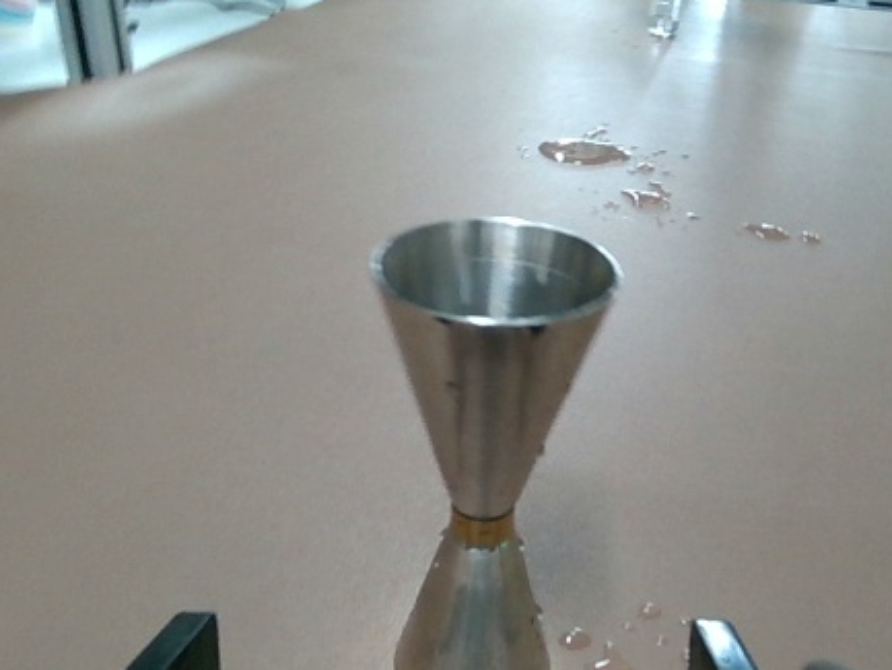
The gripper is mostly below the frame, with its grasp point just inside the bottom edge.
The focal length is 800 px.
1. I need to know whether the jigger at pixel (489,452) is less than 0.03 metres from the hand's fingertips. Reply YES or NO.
NO
